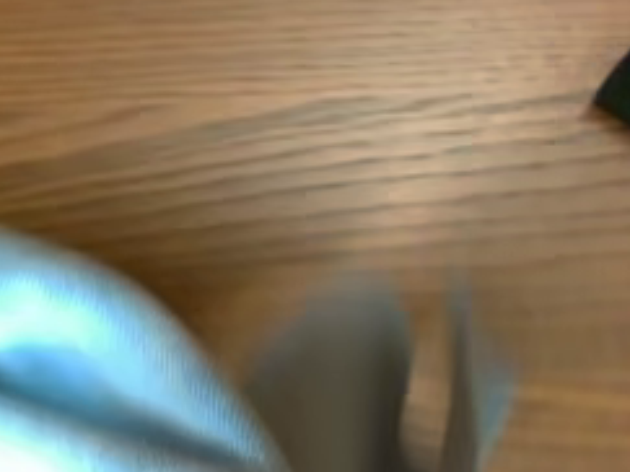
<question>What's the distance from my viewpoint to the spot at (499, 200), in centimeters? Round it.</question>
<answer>35 centimeters</answer>
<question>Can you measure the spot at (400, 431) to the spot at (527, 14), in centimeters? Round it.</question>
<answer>18 centimeters</answer>
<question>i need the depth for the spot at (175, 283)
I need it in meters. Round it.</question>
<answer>0.37 meters</answer>
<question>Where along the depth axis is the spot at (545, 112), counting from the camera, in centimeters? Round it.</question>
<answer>34 centimeters</answer>
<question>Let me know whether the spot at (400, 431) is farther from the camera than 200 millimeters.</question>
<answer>yep</answer>
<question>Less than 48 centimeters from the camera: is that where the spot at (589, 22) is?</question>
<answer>yep</answer>
